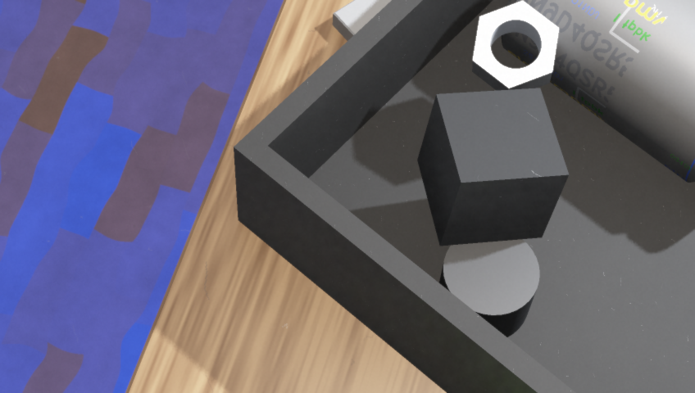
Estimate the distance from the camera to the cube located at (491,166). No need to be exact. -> 66 cm
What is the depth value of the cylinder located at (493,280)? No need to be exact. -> 70 cm
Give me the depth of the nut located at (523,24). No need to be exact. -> 72 cm
